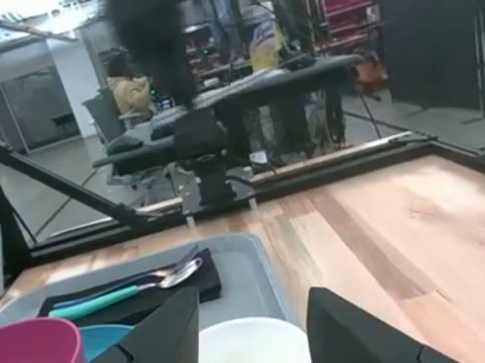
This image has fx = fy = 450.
Prompt: How much space is there between your fingertips and the tray seen at (253, 298)?
Response: ~38.2 centimeters.

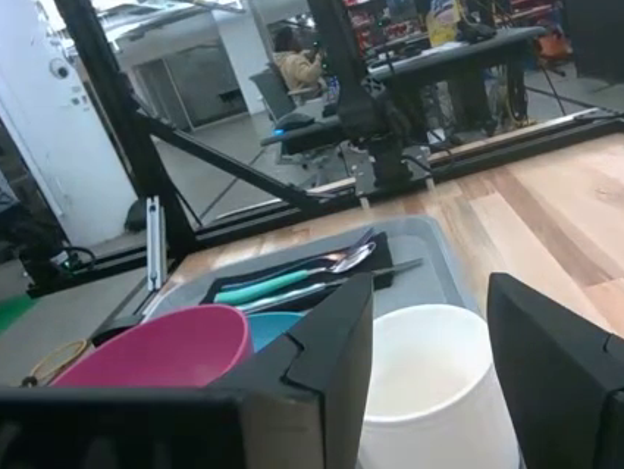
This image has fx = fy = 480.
Prompt: How much space is there between your fingertips and the cup seen at (436, 418)?
Response: ~12.9 centimeters.

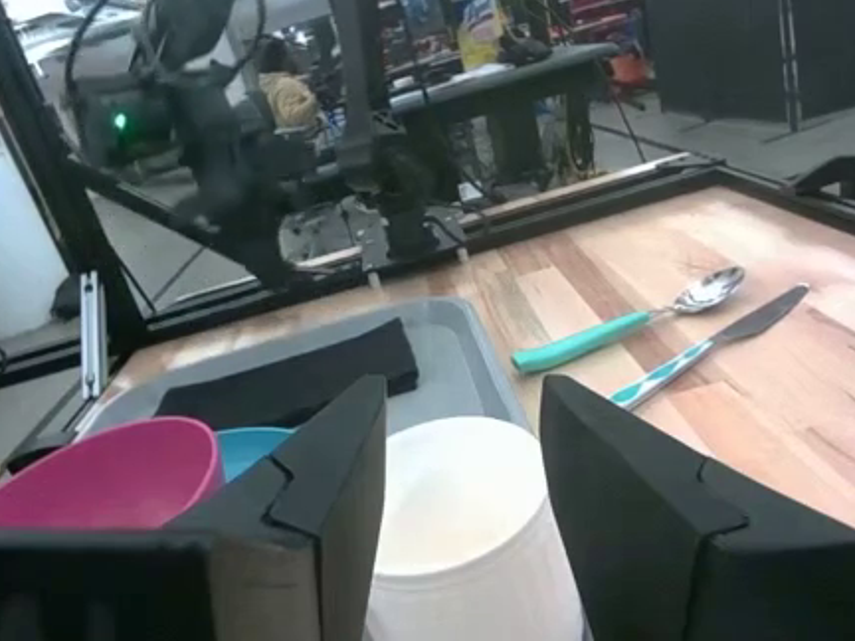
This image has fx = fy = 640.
Prompt: How much space is there between your fingertips and the tray seen at (464, 386)?
Response: ~38.7 centimeters.

